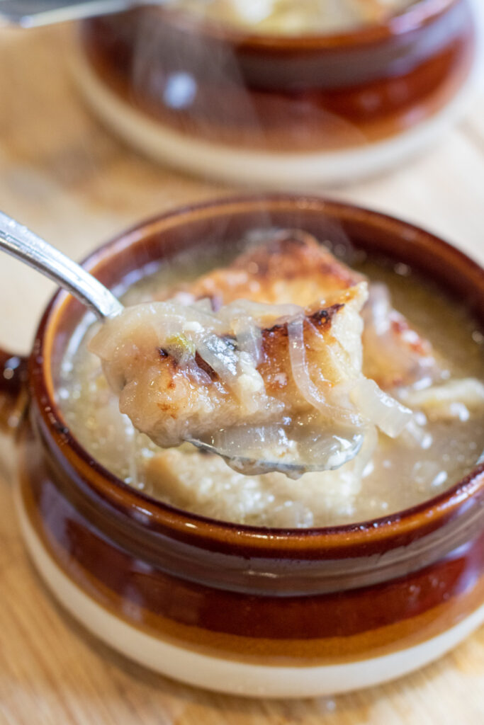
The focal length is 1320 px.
estimated depth of the sliced onion @ column 307, row 381 - 12.3 in.
